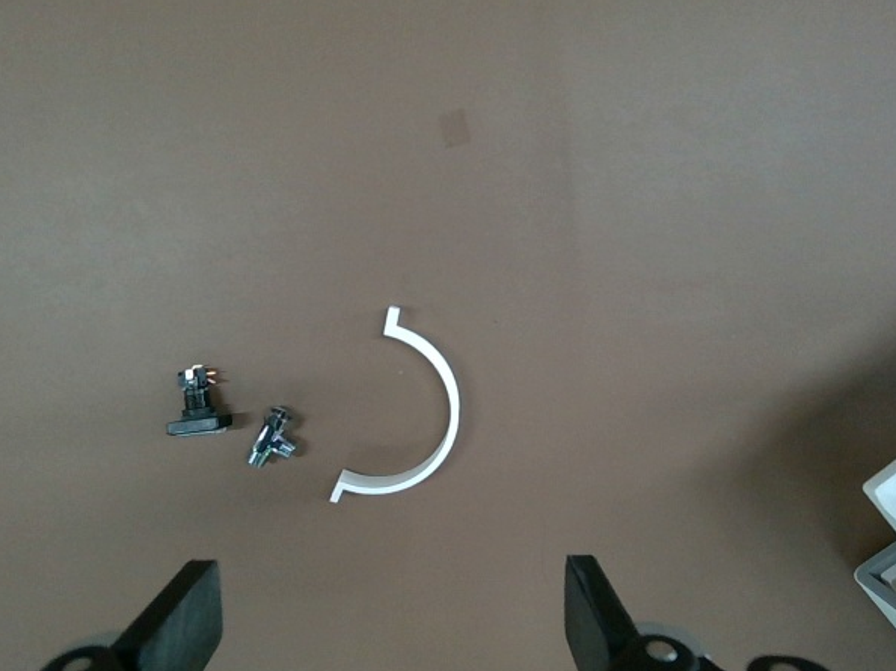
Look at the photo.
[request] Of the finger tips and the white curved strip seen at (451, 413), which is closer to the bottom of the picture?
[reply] The finger tips are closer to the bottom edge than the white curved strip seen at (451, 413).
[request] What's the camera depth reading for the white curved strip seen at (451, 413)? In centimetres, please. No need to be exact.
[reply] Estimated at 54cm.
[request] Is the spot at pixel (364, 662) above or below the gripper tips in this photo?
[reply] In the photo, the spot at pixel (364, 662) is below the gripper tips.
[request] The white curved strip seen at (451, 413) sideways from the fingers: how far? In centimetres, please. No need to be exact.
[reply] My estimate is 3cm right.
